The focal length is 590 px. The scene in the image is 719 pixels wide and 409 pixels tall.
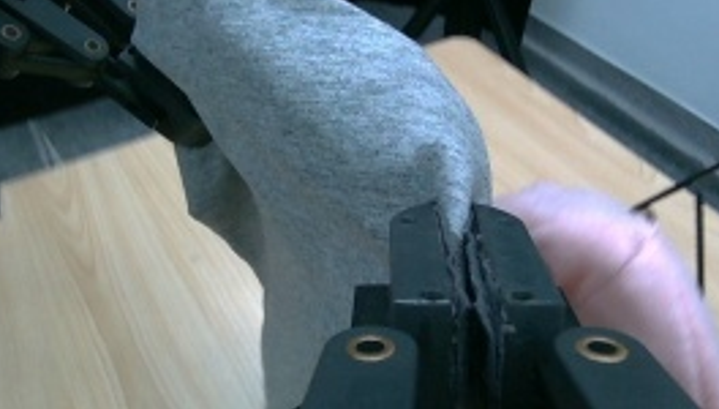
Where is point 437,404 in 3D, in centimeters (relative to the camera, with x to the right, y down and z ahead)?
(1.1, 2.7, 7.8)

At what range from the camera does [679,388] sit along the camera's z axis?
0.060 metres

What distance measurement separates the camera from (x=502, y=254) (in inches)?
3.49

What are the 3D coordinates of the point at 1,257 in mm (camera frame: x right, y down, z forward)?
(-273, 41, 470)

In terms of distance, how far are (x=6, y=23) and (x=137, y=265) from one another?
309 mm

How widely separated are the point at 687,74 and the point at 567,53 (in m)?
0.381

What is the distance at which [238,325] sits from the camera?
423 mm

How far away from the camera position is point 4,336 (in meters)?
0.419

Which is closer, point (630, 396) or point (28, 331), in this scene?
point (630, 396)

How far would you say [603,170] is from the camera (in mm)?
536

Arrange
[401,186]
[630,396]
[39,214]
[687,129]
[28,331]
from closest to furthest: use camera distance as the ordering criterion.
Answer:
[630,396] < [401,186] < [28,331] < [39,214] < [687,129]

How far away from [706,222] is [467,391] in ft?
1.614

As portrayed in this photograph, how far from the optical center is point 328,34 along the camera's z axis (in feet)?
0.462

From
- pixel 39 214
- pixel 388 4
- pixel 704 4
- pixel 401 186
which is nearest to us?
pixel 401 186

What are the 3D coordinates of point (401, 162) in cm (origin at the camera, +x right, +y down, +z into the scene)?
(0.9, -0.8, 11.9)

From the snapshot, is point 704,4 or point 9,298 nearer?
point 9,298

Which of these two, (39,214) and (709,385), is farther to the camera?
(39,214)

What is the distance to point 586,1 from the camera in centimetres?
161.4

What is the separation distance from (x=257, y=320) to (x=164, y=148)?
0.218 metres

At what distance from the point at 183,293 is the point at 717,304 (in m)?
0.402

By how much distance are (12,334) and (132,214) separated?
127mm

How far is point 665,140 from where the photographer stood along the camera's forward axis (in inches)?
58.51

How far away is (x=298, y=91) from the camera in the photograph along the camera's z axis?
13.5cm
